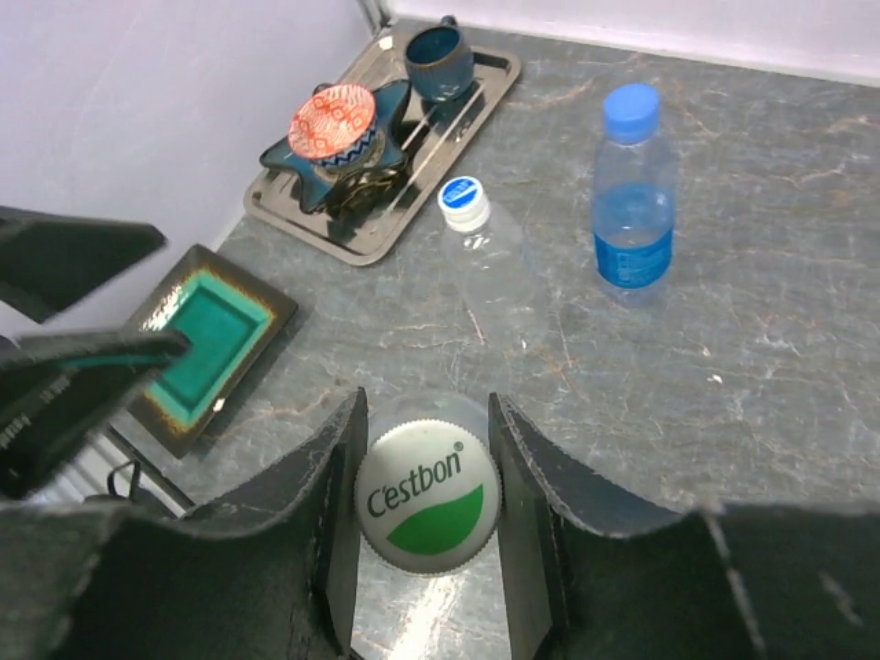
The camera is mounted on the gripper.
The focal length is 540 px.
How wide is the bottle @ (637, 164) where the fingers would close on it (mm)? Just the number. 60
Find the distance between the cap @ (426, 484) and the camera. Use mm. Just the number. 114
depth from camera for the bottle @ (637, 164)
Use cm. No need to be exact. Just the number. 35
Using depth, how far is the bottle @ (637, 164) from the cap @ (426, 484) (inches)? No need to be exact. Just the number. 12
